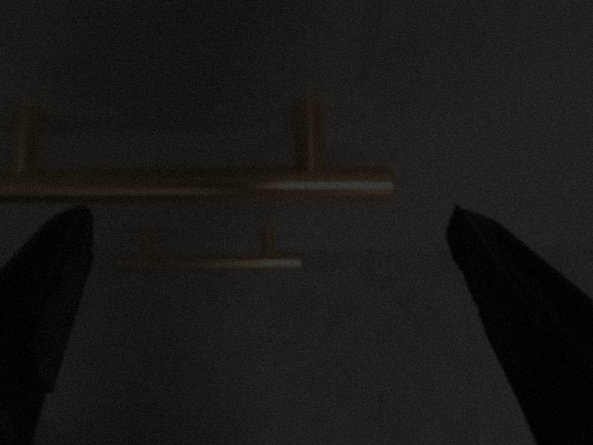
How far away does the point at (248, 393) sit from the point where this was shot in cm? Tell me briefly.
Somewhere near 54.2 cm.
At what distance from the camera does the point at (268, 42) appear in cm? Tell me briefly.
15.6 cm from the camera.
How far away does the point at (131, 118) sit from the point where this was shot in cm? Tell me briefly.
The depth is 19.6 cm.
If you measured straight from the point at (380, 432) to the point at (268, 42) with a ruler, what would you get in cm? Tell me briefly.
It's about 50.6 cm.
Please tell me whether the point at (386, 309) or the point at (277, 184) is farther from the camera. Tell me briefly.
The point at (386, 309), I'd say.
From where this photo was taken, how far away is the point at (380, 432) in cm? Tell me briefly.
55.1 cm.
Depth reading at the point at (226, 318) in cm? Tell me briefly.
Approximately 55.1 cm.
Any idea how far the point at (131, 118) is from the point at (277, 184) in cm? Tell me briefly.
About 7.2 cm apart.
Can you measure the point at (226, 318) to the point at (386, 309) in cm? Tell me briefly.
It's about 18.7 cm.
